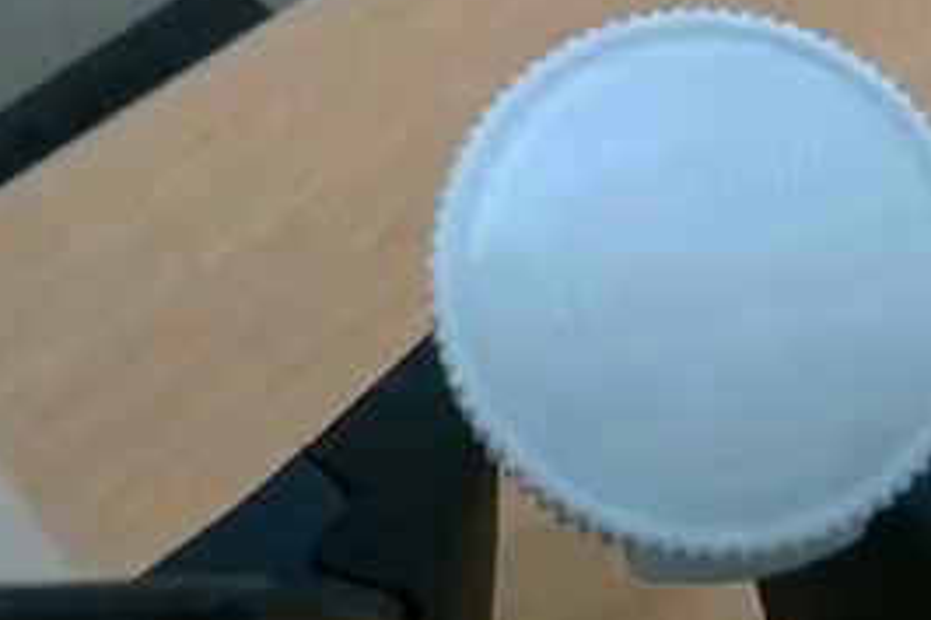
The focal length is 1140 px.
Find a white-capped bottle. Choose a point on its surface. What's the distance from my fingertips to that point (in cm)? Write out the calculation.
Where the fingertips would meet: pixel (606, 363), depth: about 11.0 cm
White-capped bottle: pixel (705, 285), depth: about 6.4 cm
Ahead = object depth - fingertip depth = 6.4 - 11.0 = -4.6 cm
Right of the fingertips: about 0.1 cm
Down from the fingertips: about -1.2 cm
Straight-line distance = sqrt(ahead^2 + right^2 + down^2) = sqrt((-4.6)^2 + 0.1^2 + (-1.2)^2) = 4.8 cm
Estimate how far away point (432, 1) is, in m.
0.177
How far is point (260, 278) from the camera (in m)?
0.151
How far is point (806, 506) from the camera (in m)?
0.060
